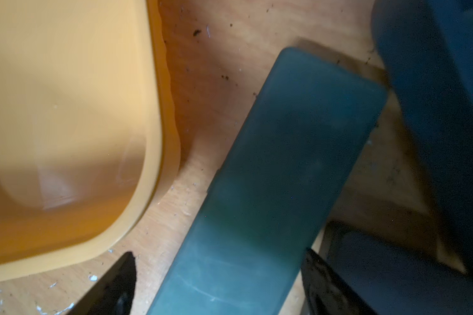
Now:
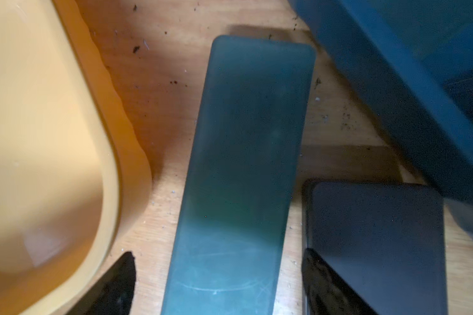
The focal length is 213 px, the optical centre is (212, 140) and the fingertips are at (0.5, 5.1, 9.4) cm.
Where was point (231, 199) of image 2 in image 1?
[255, 216]
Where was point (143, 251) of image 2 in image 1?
[149, 231]
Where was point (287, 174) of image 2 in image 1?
[321, 213]
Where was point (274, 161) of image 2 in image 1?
[310, 195]
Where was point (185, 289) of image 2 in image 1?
[184, 285]
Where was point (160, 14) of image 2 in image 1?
[231, 5]
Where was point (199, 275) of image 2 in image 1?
[201, 277]
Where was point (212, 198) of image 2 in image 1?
[235, 206]
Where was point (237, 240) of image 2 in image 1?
[250, 257]
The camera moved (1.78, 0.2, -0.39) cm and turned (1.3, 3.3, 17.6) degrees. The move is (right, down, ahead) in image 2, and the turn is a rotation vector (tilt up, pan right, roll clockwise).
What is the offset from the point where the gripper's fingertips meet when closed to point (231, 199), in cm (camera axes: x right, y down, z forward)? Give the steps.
Same point in image 1: (255, 216)
Lens distortion: small
With the camera's turn undone = (255, 216) rotated by (-1.3, -3.3, -17.6) degrees = (264, 206)
Disparity in x = 264 - 231 = 33 px
Pixels from centre = 264 - 212 = 52 px
Depth = (focal length * move right - pixels from centre * move ahead) / disparity = (213 * 1.78 - 52 * (-0.39)) / 33 = (379.14 - (-20.28)) / 33 = 399.42 / 33 = 12.1 cm
Right of the camera ≈ 1.0 cm
Down from the camera ≈ 3.1 cm
From the fingertips = (right, down, depth) - fingertips = (1.0, 3.1, 12.1) - (0.5, 5.1, 9.4) = (0.5, -2.0, 2.7) cm
Between the fingers? no
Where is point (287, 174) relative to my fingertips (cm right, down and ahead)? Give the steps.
Same point in image 1: (321, 213)
Lens distortion: small
With the camera's turn undone = (321, 213) rotated by (-1.3, -3.3, -17.6) degrees = (324, 182)
Disparity in x = 324 - 287 = 37 px
Pixels from centre = 324 - 212 = 112 px
Depth = (focal length * move right - pixels from centre * move ahead) / disparity = (213 * 1.78 - 112 * (-0.39)) / 37 = (379.14 - (-43.68)) / 37 = 422.82 / 37 = 11.4 cm
Right of the camera = (x - centre x) * depth / focal length = (287 - 212) * 11.4 / 213 = 4.0 cm
Down from the camera = (y - centre y) * depth / focal length = (174 - 140) * 11.4 / 213 = 1.8 cm
From the fingertips = (right, down, depth) - fingertips = (4.0, 1.8, 11.4) - (0.5, 5.1, 9.4) = (3.5, -3.3, 2.0) cm
Between the fingers? no
